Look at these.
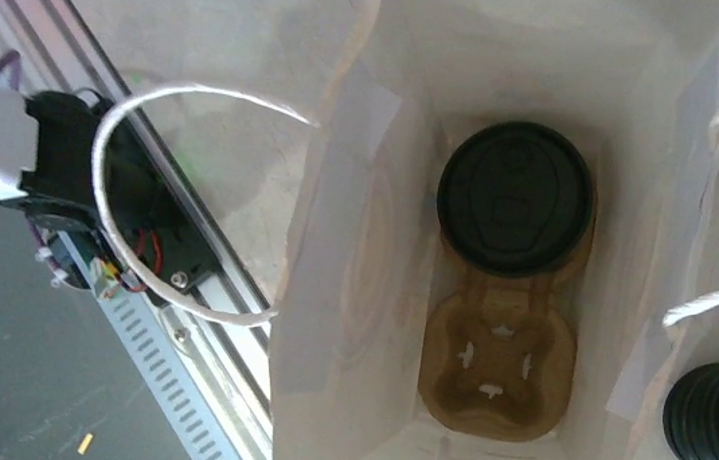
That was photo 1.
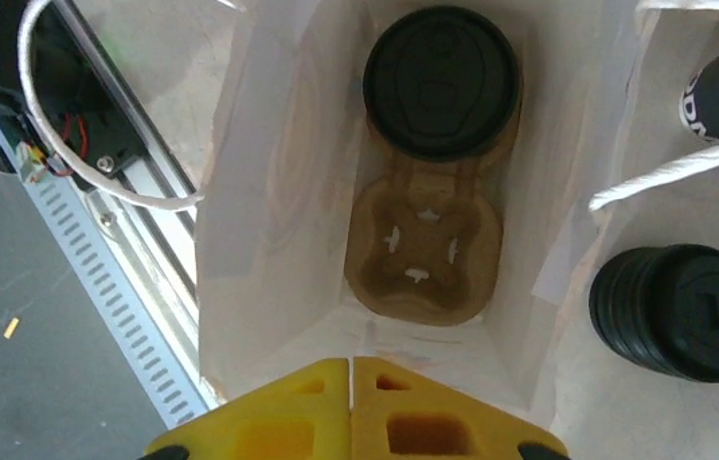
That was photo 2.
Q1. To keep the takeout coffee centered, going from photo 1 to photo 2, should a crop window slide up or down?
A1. up

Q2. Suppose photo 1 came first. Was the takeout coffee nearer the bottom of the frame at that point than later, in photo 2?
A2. yes

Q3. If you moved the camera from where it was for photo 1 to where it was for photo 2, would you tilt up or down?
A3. down

